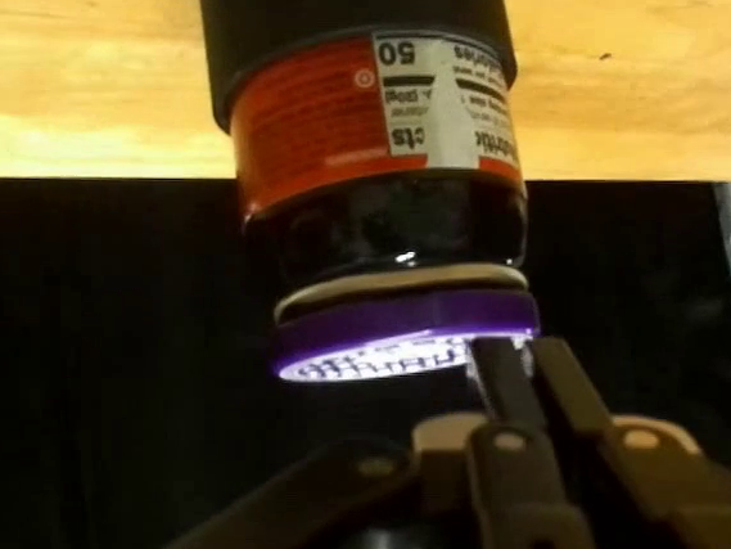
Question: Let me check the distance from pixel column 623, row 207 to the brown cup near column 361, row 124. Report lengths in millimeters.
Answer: ~745 mm

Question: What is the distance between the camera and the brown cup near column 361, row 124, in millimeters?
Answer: Depth: 197 mm.

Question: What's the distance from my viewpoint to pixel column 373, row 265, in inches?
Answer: Depth: 7.7 in.

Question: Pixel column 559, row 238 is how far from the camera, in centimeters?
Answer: Around 87.0 cm.

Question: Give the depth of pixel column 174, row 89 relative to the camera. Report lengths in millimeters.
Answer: Pixel column 174, row 89 sits about 385 mm away.

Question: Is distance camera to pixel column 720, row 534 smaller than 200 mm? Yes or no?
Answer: Yes.

